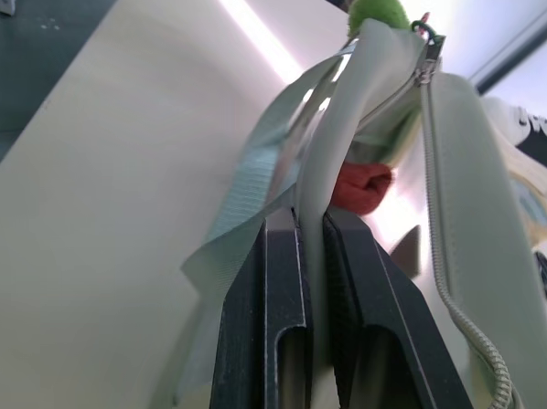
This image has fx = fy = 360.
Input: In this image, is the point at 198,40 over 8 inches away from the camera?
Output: yes
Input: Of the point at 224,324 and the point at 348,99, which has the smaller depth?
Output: the point at 224,324
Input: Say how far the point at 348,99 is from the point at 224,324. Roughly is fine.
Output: ~3 inches
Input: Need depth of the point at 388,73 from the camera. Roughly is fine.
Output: ~5 inches
